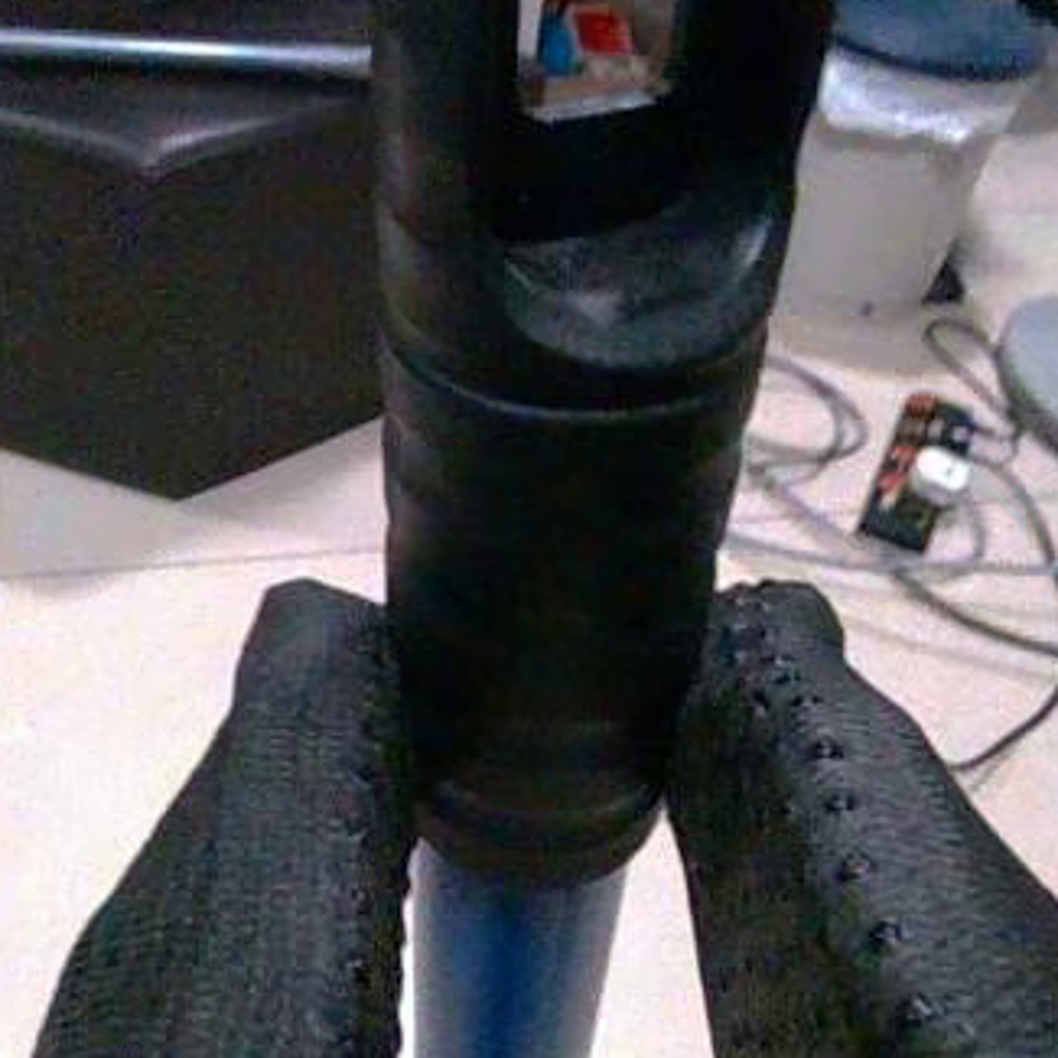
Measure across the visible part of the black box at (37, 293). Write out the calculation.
True span ≈ 31.2 cm
Edges: (12, 446), (75, 70)
Apparent span = √((75 - 12)² + (446 - 70)²) = 381 px
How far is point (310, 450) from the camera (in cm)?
114.6
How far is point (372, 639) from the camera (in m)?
0.088
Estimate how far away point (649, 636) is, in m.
0.085
